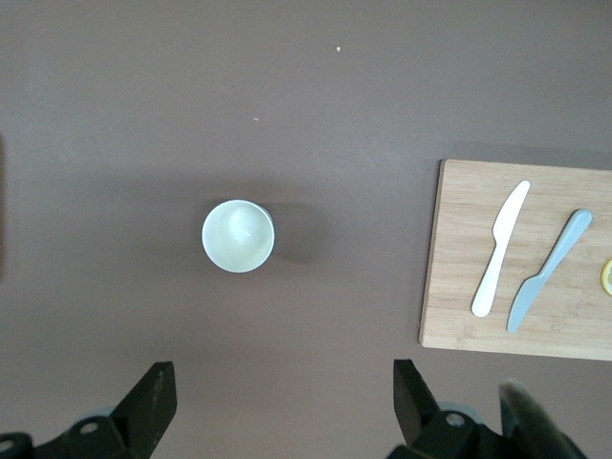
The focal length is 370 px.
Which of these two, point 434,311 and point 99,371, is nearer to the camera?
point 434,311

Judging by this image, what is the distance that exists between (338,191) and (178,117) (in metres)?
0.215

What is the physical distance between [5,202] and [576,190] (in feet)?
2.309

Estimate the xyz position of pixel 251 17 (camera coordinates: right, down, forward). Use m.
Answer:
(-0.066, -0.249, 0.428)

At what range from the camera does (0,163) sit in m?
0.458

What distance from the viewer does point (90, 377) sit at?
0.495 m

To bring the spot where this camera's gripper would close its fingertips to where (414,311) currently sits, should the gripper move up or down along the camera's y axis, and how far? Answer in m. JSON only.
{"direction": "down", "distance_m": 0.043}

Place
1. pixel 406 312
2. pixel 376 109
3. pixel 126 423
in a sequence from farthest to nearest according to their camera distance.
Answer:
pixel 406 312 → pixel 376 109 → pixel 126 423

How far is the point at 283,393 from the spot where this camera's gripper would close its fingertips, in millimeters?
366

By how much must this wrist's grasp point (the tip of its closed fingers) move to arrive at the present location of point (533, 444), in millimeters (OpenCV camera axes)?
(67, -6, -72)

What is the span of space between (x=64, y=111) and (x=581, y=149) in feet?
2.063

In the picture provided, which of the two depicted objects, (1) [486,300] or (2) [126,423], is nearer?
(2) [126,423]

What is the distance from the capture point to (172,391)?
14.6cm

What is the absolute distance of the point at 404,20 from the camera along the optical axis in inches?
16.72

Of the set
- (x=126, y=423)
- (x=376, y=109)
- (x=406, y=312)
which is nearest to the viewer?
(x=126, y=423)

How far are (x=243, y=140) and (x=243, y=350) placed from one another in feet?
0.886

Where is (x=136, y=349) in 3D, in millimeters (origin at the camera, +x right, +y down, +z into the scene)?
(-229, 158, 489)

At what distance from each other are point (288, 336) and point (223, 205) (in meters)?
0.201

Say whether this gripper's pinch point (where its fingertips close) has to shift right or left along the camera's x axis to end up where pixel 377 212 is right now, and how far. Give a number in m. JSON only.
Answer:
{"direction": "right", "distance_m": 0.096}

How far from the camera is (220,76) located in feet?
1.437

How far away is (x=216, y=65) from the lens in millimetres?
436

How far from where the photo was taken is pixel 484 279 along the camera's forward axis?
0.452 metres

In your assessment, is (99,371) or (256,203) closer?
(256,203)

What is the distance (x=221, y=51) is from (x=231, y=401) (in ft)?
1.463

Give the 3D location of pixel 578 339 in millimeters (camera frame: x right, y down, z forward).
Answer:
(342, 138, 465)

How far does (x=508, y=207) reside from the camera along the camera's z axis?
439 mm

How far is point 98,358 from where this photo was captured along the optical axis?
1.612ft
